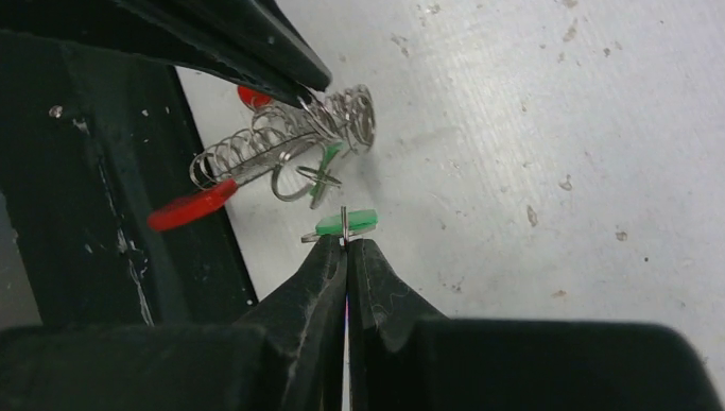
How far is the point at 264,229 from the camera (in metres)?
0.262

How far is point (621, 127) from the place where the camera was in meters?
0.233

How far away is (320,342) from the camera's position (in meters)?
0.073

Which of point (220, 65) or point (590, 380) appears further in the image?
point (220, 65)

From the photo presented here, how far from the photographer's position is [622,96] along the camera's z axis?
233mm

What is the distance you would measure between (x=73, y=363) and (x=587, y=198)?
245 mm

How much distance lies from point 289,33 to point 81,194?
0.707ft

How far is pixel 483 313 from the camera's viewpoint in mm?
244

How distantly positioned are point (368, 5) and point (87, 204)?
205 millimetres

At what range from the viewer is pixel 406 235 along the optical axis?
250 millimetres

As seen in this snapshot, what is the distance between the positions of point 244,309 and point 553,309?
0.550ft

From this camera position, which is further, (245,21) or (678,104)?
(678,104)

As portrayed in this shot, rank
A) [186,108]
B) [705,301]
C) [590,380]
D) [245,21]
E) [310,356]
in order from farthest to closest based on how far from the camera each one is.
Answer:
[186,108]
[705,301]
[245,21]
[310,356]
[590,380]

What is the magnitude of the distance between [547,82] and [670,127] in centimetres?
6.4

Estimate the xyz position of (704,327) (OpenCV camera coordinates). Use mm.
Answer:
(168, 60, 229)

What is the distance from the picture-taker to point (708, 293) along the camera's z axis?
0.749 ft

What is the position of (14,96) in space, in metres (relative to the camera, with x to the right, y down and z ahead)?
(-0.221, -0.069, 0.284)

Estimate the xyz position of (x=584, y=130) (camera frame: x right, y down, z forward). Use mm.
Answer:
(114, -39, 236)

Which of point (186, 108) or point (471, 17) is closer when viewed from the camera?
point (471, 17)

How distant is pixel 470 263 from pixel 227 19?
7.07 inches

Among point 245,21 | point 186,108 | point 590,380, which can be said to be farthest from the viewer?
point 186,108

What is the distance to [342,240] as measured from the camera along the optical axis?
0.144 m

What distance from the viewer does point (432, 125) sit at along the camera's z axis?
9.74 inches
